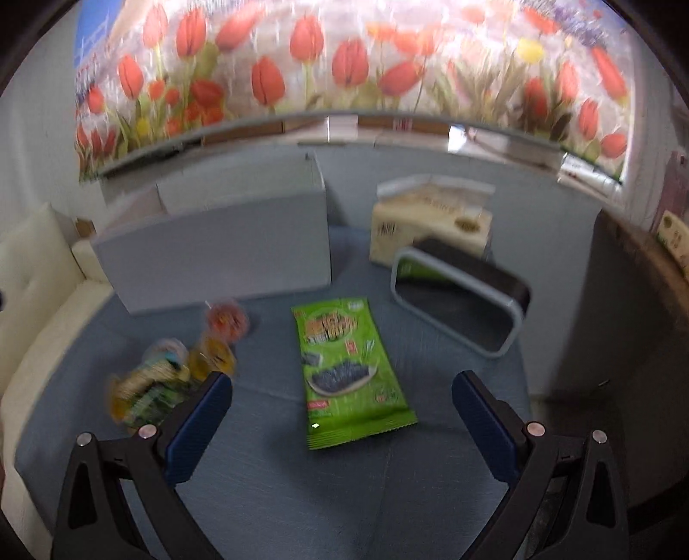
The blue table at [267, 495] has a depth from the camera of 14 cm.
Of the tissue box at [430, 224] and the grey-rimmed black tray at [463, 297], the one nearer the lens is the grey-rimmed black tray.
The distance from the camera to the surface at [360, 191] exceeds that to the surface at [450, 101] by 14 cm.
